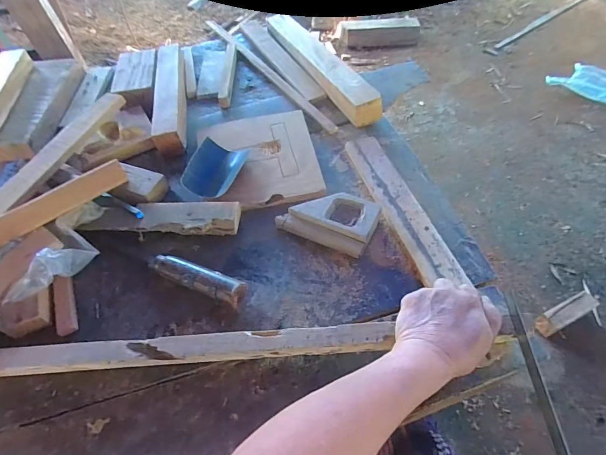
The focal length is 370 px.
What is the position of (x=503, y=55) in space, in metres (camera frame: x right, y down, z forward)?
(1.170, -0.999, 2.135)

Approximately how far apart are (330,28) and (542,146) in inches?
60.81

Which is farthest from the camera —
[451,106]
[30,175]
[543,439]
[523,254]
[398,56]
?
[398,56]

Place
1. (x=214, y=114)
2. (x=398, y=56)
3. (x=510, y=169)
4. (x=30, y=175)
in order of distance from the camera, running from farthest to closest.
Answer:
(x=398, y=56) → (x=510, y=169) → (x=214, y=114) → (x=30, y=175)

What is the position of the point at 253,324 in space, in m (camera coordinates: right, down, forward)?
(-0.059, 0.116, 0.439)

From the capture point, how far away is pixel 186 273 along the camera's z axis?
0.45 m

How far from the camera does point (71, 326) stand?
44.3 centimetres

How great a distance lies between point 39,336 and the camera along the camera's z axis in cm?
43.3

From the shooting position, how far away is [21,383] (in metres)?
0.40

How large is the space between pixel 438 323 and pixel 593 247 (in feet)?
4.29

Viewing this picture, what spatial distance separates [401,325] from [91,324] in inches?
14.47

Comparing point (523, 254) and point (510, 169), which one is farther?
point (510, 169)

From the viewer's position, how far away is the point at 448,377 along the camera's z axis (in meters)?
0.33

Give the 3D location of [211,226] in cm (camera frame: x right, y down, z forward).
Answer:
(-12.4, -0.1, 49.8)

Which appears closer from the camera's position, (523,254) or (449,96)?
(523,254)

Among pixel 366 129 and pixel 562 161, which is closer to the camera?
pixel 366 129

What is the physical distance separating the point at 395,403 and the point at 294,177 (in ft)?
1.17

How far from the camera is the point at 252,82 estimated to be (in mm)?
743

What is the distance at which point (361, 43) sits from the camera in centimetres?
235.6

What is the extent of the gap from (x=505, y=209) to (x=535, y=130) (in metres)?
0.57

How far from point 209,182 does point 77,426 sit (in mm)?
340

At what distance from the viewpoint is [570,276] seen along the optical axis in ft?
4.06

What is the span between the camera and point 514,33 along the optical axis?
2331 millimetres
